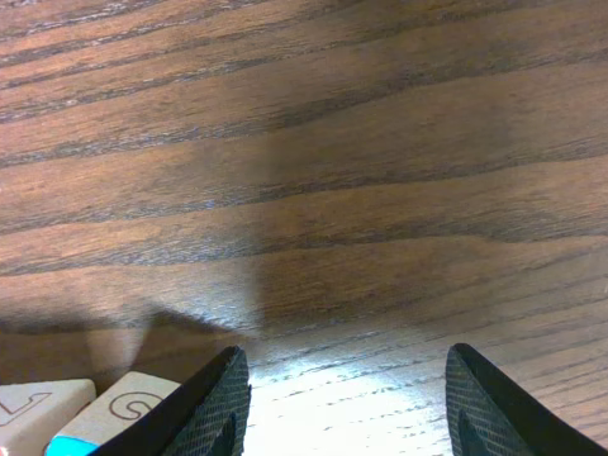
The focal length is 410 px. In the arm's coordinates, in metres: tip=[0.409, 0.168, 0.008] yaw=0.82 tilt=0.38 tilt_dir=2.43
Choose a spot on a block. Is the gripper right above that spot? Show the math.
Block: pixel (9, 419)
Spot straight below the gripper: (342, 350)
Error right in the picture ≈ -0.076 m
Error up in the picture ≈ -0.011 m
Picture right, in the arm's axes = (cos(yaw), sin(yaw)) = (cos(0.82), sin(0.82)) = (0.682, 0.731)
Picture up, in the arm's axes = (-sin(yaw), cos(yaw)) = (-0.731, 0.682)
Move = error right × picture right + error up × picture up = -0.076 × (0.682, 0.731) + (-0.011) × (-0.731, 0.682) = (-0.044, -0.063) m
New position = tip + move = (0.409, 0.168) + (-0.044, -0.063) = (0.365, 0.105) m
Distance to move = √((-0.044)² + (-0.063)²) = 0.077 m
Lined up (within 0.02 m)? 0.077 ≥ 0.02, so no
